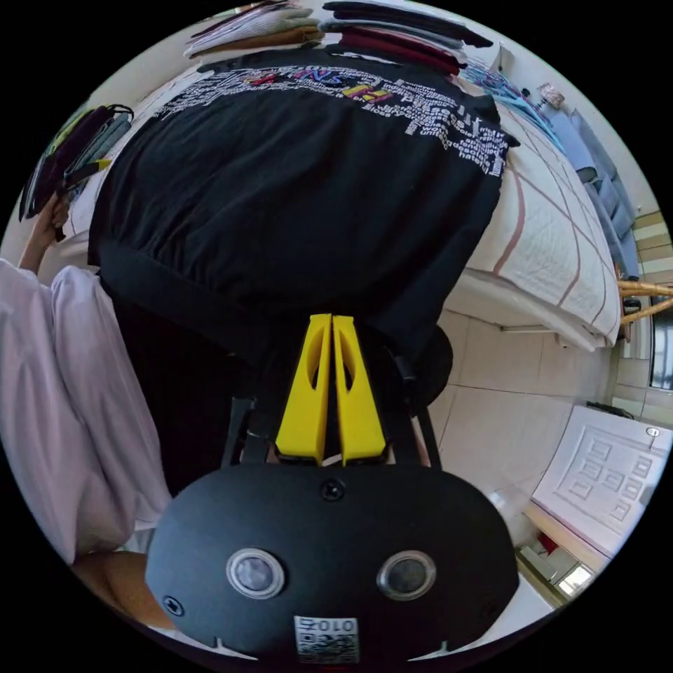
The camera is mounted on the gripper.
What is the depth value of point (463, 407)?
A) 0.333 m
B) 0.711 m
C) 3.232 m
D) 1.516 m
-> B) 0.711 m
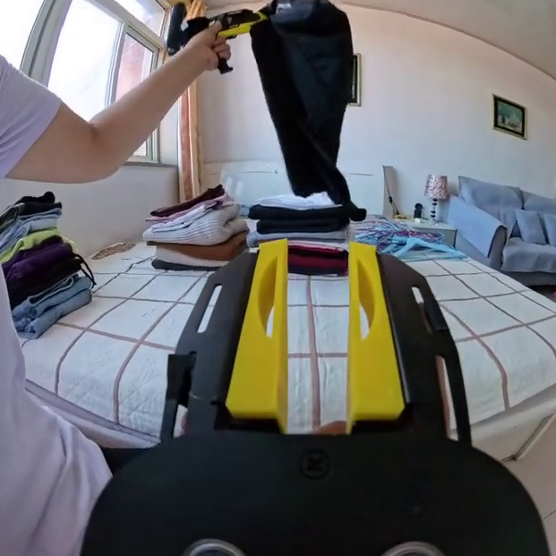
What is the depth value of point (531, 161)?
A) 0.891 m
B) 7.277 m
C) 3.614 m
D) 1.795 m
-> D) 1.795 m
